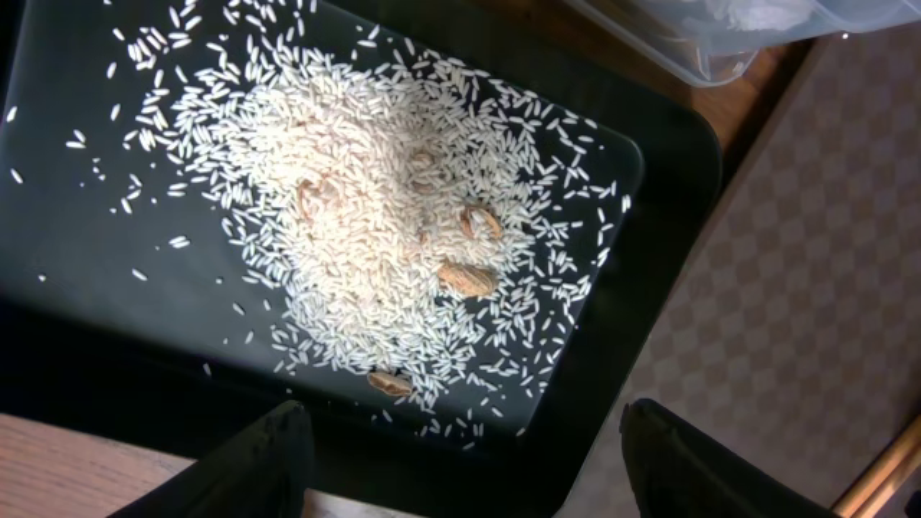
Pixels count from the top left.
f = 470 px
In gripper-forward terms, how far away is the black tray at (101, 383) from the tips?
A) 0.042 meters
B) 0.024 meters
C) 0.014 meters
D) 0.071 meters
D

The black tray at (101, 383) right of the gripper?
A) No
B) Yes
A

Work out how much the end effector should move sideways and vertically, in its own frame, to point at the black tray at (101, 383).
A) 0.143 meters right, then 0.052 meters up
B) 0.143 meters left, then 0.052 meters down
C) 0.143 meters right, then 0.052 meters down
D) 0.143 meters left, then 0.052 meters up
B

